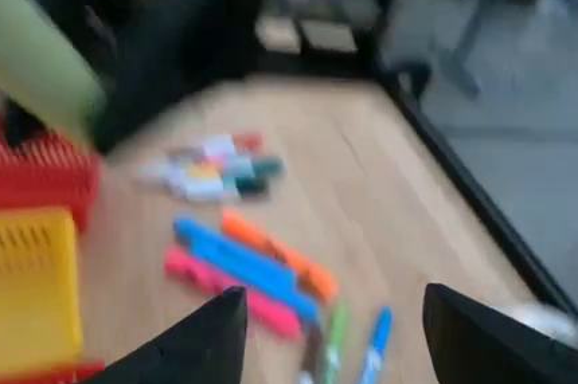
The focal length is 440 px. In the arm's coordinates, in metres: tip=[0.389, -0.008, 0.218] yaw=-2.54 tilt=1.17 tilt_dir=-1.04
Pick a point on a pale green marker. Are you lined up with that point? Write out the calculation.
Pale green marker: at (339, 314)
Going straight down, the gripper lands: below the picture
Gap right in the picture ≈ 0.069 m
Gap up in the picture ≈ 0.149 m
Picture right, in the arm's axes = (cos(yaw), sin(yaw)) = (cos(-2.54), sin(-2.54)) = (-0.824, -0.566)
Picture up, in the arm's axes = (-sin(yaw), cos(yaw)) = (0.566, -0.824)
Move = gap right * picture right + gap up * picture up = 0.069 * (-0.824, -0.566) + 0.149 * (0.566, -0.824) = (0.027, -0.162) m
Target = tip + move = (0.389, -0.008) + (0.027, -0.162) = (0.416, -0.170) m
Length of the move = sqrt(0.027^2 + (-0.162)^2) = 0.164 m
Lined up (within 0.02 m)? 0.164 >= 0.02, so no
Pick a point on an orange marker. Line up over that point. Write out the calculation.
Orange marker: at (319, 283)
Going straight down, the gripper lands: below the picture
Gap right in the picture ≈ 0.052 m
Gap up in the picture ≈ 0.174 m
Picture right, in the arm's axes = (cos(yaw), sin(yaw)) = (cos(-2.54), sin(-2.54)) = (-0.824, -0.566)
Picture up, in the arm's axes = (-sin(yaw), cos(yaw)) = (0.566, -0.824)
Move = gap right * picture right + gap up * picture up = 0.052 * (-0.824, -0.566) + 0.174 * (0.566, -0.824) = (0.056, -0.173) m
Target = tip + move = (0.389, -0.008) + (0.056, -0.173) = (0.445, -0.181) m
Length of the move = sqrt(0.056^2 + (-0.173)^2) = 0.182 m
Lined up before moving (within 0.02 m)? 0.182 >= 0.02, so no
